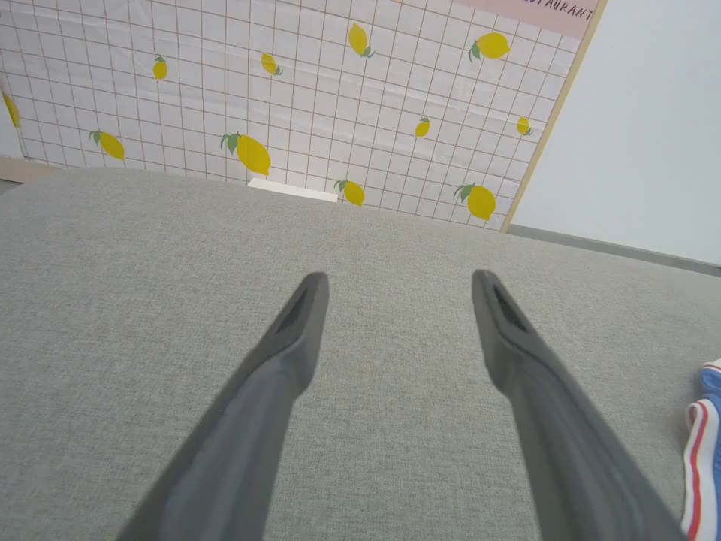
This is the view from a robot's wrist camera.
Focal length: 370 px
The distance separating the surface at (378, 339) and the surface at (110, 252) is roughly 0.206 metres.
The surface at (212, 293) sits 0.257 metres from the camera.
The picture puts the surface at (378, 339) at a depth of 0.245 metres.
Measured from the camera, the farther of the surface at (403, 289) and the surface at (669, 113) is the surface at (669, 113).
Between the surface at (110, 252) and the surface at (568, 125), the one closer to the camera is the surface at (110, 252).
